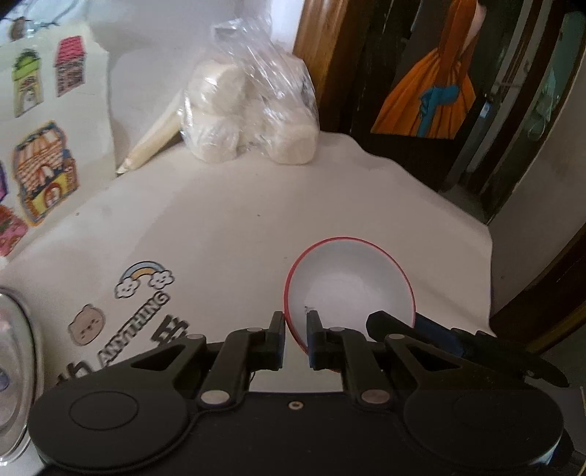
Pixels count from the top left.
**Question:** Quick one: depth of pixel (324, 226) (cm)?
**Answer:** 32.2 cm

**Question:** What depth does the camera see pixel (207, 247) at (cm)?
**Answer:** 26.7 cm

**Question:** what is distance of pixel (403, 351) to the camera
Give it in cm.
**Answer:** 8.2 cm

